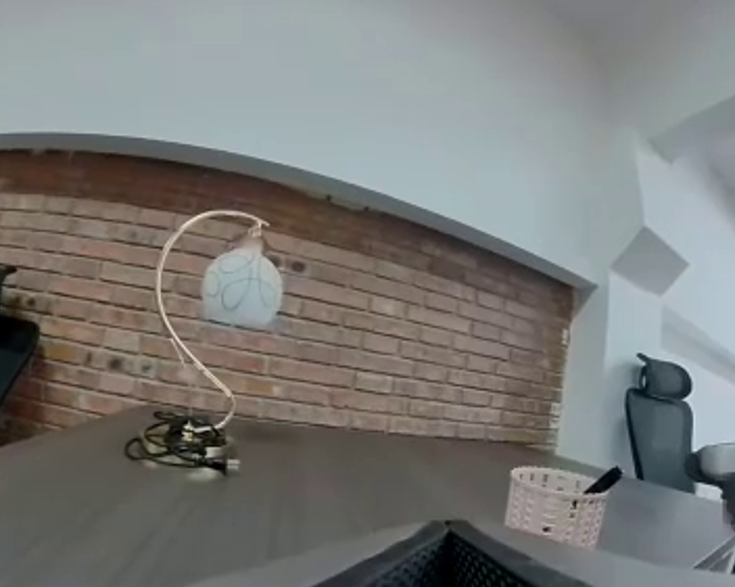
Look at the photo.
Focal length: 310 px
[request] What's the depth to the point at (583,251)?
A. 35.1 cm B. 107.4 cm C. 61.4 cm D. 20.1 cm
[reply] B
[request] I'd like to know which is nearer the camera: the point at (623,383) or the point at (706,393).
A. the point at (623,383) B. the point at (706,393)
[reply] A
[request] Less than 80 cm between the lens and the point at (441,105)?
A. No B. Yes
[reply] A
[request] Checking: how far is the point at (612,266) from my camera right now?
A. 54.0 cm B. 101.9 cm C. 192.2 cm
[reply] B
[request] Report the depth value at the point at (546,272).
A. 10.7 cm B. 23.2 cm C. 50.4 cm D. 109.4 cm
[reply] D
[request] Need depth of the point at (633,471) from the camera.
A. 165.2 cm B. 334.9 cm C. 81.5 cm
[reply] C
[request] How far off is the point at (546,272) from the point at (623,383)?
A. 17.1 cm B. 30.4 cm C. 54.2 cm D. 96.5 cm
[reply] C
